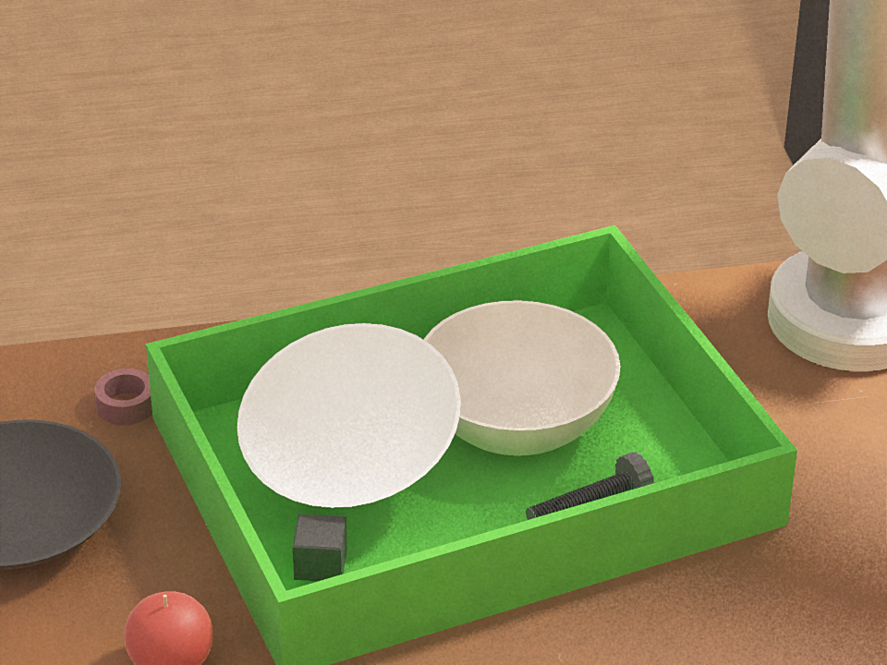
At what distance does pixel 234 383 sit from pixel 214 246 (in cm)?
163.3

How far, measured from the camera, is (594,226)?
3506mm

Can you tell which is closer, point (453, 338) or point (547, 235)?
point (453, 338)

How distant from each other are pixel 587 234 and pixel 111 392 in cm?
40.4

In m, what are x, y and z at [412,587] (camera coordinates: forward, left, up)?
(1.631, 0.021, -0.177)

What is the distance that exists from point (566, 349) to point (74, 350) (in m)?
0.401

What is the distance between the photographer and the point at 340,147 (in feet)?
12.032

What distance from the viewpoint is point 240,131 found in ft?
12.141

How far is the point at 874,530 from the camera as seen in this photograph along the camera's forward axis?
68.94 inches

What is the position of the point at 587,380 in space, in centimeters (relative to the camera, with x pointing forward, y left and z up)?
(184.5, -11.3, -3.7)

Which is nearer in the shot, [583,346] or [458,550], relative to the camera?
[458,550]

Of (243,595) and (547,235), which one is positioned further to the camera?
(547,235)

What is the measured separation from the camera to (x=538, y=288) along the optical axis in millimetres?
1920

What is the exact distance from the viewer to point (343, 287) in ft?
11.115

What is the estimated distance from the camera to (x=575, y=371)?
6.088ft

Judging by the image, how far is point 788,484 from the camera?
1.727 meters

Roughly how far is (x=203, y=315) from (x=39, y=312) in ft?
0.768
